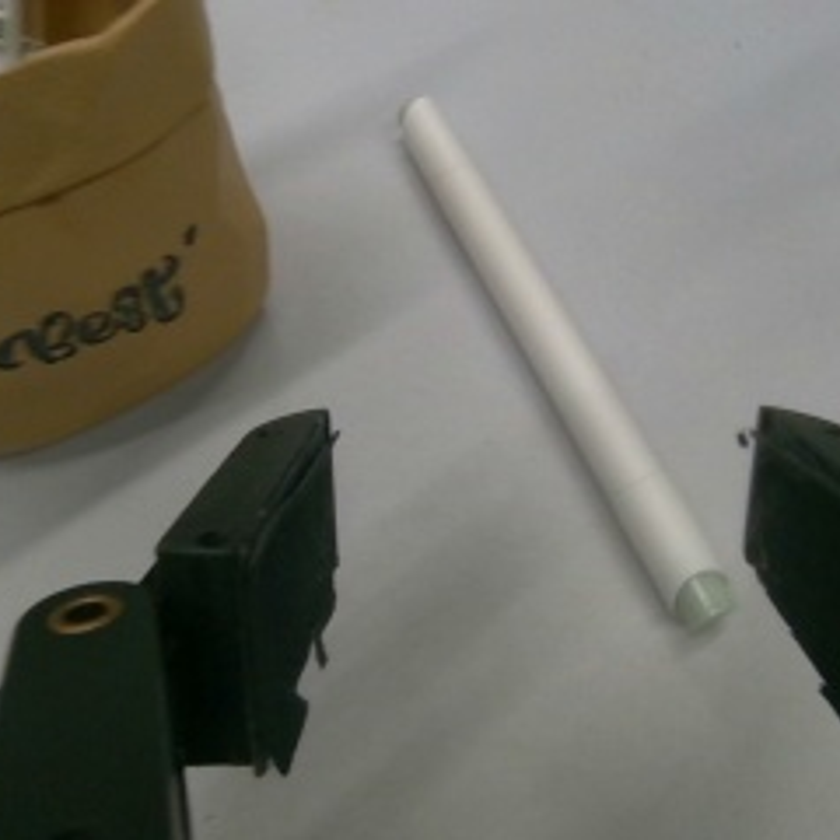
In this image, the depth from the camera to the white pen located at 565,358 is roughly 16.0 centimetres.
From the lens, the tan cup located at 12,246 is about 11.0 centimetres away.
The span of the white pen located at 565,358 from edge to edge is 1.2 centimetres.
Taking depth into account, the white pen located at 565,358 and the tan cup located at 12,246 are 10.1 centimetres apart.
